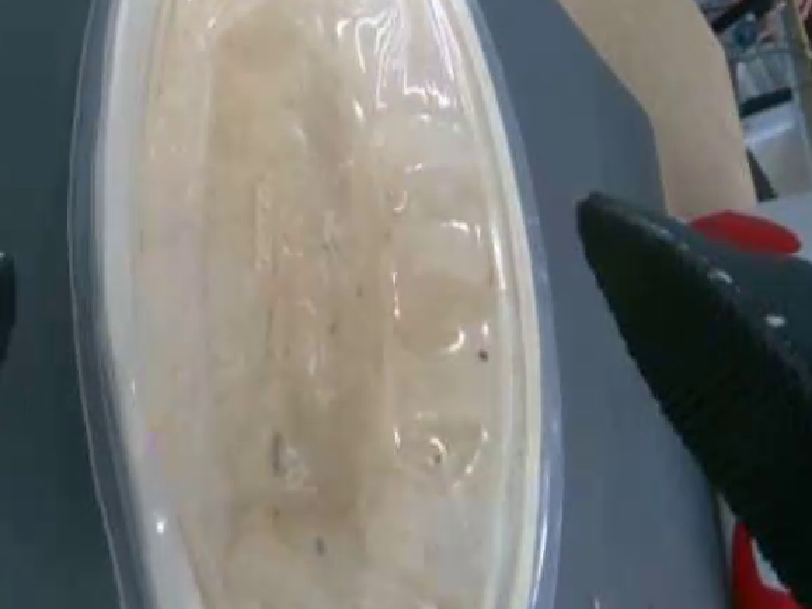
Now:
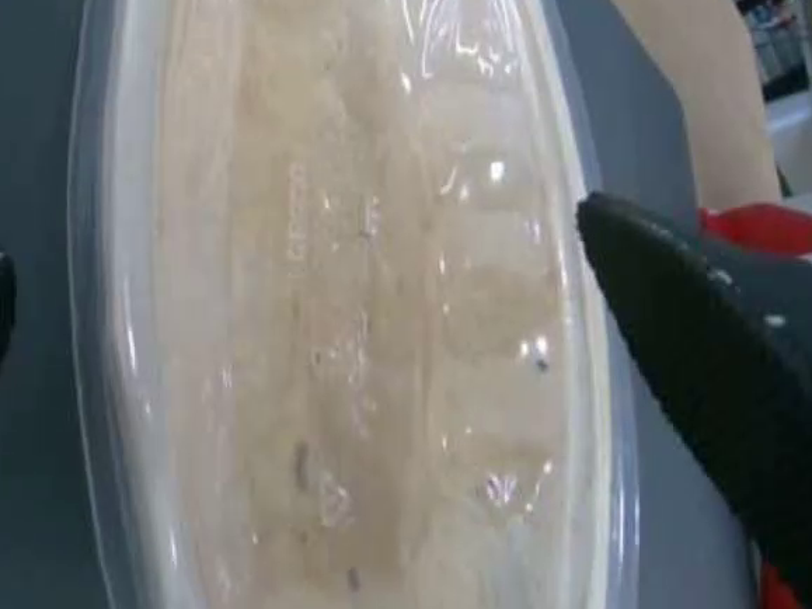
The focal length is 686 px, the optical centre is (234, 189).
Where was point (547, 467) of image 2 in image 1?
[485, 443]
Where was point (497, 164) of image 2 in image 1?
[442, 184]
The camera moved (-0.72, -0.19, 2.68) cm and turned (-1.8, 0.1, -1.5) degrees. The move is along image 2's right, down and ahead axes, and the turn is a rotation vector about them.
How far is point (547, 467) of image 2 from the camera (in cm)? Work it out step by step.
Same point in image 1: (485, 443)
Lens distortion: small, but non-square pixels can throw off triangulation
Depth by eye ≈ 16.5 cm
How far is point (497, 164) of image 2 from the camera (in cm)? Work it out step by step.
Same point in image 1: (442, 184)
Lens distortion: small
With the camera's turn undone = (442, 184) rotated by (1.8, -0.1, 1.5) degrees = (441, 168)
Shift in x = 441 − 497 = -56 px
Pixels from centre = 441 − 234 = 207 px
Depth = (focal length × move right − pixels from centre × move ahead) / shift = (686 × (-0.72) − 207 × 2.68) / (-56) = (-493.92 − 554.76) / (-56) = -1048.68 / (-56) = 18.7 cm
